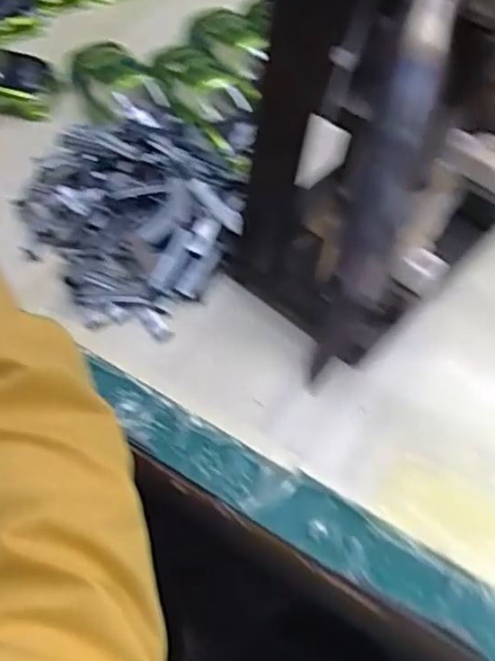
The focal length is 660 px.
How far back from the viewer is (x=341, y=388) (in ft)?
1.231

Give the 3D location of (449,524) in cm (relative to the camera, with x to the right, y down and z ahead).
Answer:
(10.2, 9.9, 34.3)

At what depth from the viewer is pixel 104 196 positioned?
0.425m

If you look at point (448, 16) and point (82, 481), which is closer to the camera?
point (448, 16)

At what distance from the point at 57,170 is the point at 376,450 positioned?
275mm

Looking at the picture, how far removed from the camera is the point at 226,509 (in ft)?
1.119

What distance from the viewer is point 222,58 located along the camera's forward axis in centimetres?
53.1

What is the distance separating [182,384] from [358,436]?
0.333 ft

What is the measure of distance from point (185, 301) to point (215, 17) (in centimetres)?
26.9

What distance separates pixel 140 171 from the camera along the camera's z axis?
42.9cm

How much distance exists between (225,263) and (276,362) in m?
0.076

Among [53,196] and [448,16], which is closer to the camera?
[448,16]

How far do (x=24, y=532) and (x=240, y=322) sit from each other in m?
0.203

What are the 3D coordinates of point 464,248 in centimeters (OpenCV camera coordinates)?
(13.5, -5.0, 43.9)

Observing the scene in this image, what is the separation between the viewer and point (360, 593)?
319mm

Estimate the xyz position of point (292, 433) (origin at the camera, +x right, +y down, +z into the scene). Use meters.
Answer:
(0.024, 0.056, 0.359)

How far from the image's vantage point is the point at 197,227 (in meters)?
0.402

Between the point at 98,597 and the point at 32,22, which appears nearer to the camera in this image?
the point at 98,597

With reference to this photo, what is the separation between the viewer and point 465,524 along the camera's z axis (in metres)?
0.344

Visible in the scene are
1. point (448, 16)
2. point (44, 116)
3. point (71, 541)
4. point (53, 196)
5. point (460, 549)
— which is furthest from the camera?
point (44, 116)

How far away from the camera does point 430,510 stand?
0.346 meters

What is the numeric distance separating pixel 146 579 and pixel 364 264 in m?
0.152

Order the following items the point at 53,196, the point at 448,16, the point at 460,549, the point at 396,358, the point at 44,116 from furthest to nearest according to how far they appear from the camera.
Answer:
the point at 44,116 > the point at 53,196 > the point at 396,358 > the point at 460,549 > the point at 448,16
